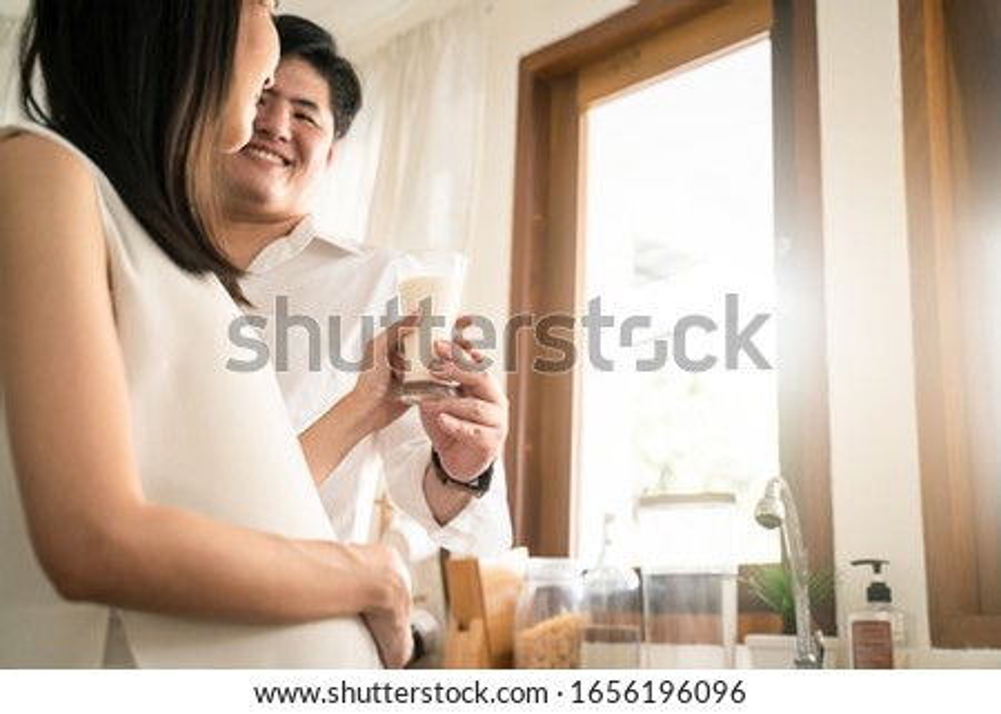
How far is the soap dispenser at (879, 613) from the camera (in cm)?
106.9
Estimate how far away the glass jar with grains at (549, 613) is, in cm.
137.8
